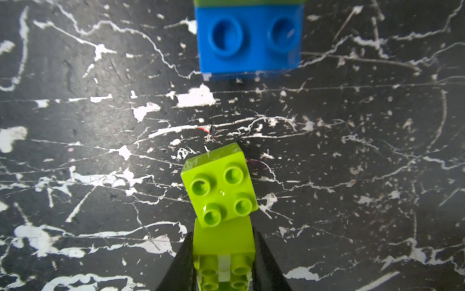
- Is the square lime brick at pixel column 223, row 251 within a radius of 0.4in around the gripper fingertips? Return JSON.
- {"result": false}
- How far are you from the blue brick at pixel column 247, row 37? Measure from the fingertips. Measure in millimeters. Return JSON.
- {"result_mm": 94}
